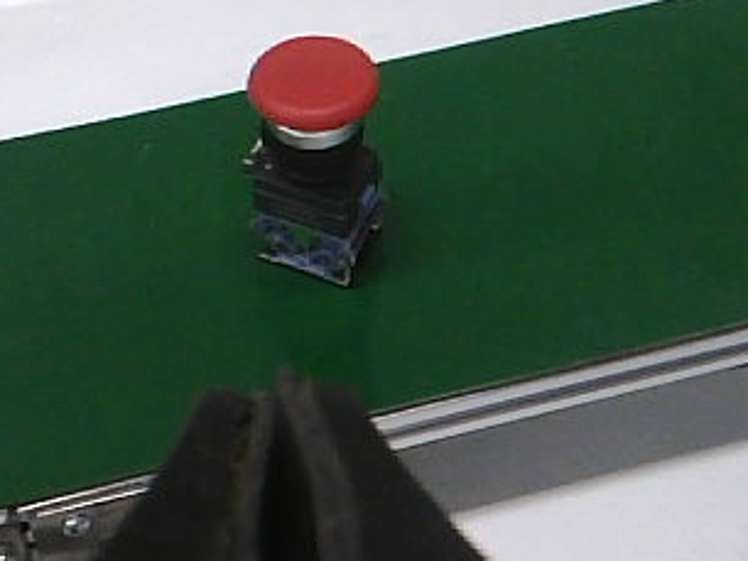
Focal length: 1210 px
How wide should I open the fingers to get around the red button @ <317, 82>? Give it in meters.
0.037
